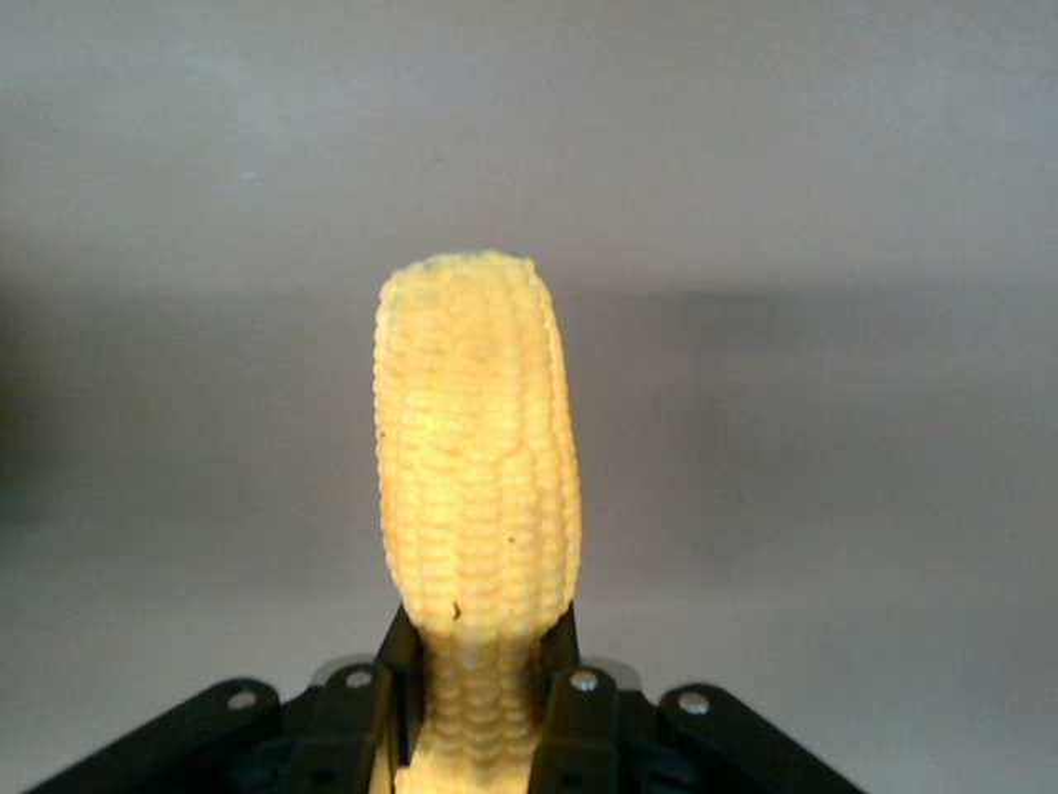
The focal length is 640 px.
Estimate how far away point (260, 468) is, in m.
0.34
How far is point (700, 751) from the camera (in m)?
0.10
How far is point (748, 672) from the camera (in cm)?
37.7
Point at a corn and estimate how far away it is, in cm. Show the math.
Pixel: (480, 487)
Endpoints: (383, 530), (579, 518)
Apparent size = sqrt((579 - 383)^2 + (530 - 518)^2) = 196 px
Physical size ≈ 4.2 cm
Distance = focal length * physical size / apparent size = 640 * 4.2 / 196 = 13.7 cm
